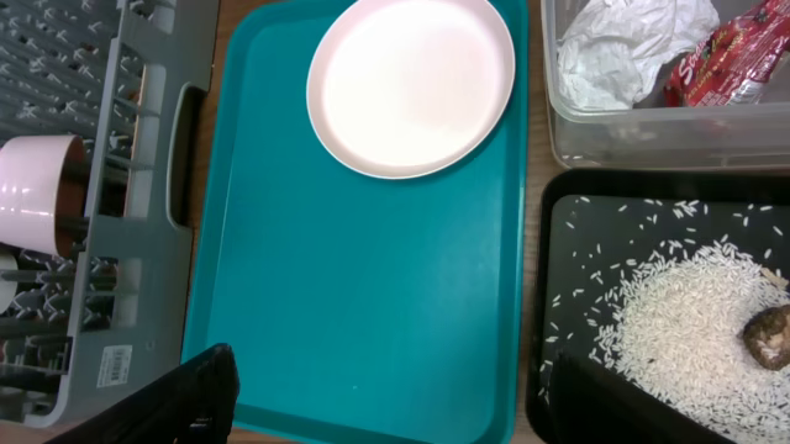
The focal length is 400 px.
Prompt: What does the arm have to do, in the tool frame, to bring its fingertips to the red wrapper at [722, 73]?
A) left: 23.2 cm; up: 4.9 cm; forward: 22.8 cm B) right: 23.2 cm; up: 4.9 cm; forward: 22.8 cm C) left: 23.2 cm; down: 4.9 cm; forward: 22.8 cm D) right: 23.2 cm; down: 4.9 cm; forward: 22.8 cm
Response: B) right: 23.2 cm; up: 4.9 cm; forward: 22.8 cm

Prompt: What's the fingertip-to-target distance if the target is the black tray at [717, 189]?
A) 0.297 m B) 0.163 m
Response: A) 0.297 m

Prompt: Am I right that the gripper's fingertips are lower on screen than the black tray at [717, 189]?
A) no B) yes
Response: B) yes

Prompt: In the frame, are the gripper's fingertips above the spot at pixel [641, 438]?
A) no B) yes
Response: B) yes

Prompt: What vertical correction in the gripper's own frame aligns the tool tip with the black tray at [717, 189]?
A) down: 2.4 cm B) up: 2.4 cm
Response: A) down: 2.4 cm

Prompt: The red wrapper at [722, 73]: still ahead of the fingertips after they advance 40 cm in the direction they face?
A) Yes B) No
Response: B) No

